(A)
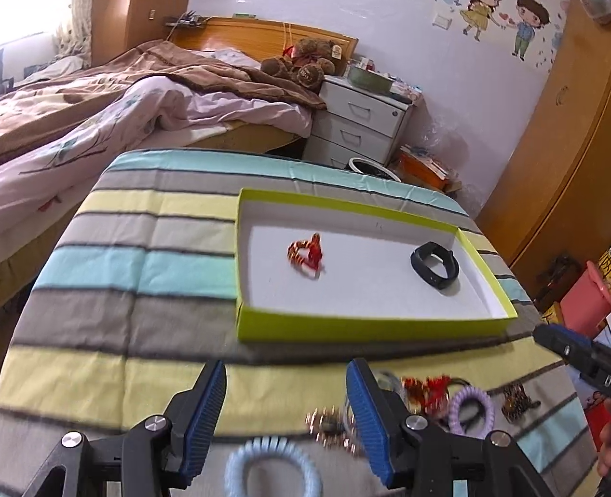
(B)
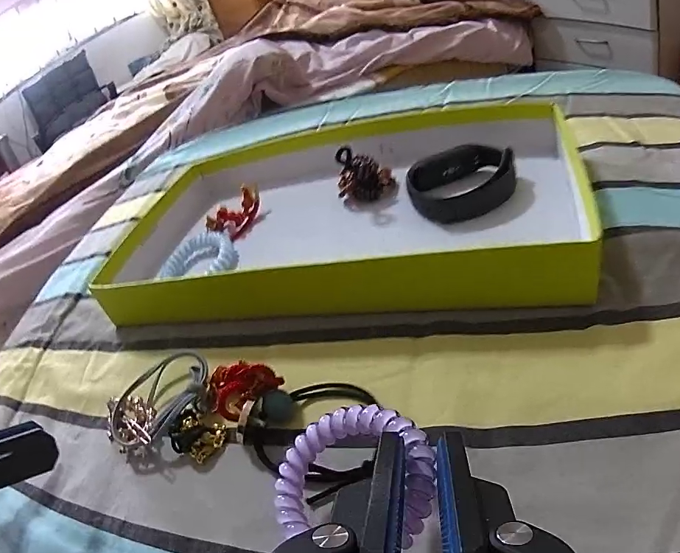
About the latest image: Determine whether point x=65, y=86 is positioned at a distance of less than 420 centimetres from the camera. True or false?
true
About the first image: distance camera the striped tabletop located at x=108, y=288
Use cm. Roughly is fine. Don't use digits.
eighteen centimetres
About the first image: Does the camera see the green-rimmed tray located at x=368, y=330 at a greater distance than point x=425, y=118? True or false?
false
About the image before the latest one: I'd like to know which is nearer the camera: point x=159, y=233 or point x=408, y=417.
point x=408, y=417
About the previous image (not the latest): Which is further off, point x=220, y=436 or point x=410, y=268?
point x=410, y=268
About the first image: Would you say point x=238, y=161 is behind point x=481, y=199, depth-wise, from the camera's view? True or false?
false
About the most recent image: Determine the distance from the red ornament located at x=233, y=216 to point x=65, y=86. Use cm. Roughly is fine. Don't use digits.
two hundred seventy centimetres
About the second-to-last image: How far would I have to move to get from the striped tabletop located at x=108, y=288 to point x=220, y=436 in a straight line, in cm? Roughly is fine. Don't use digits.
thirteen centimetres
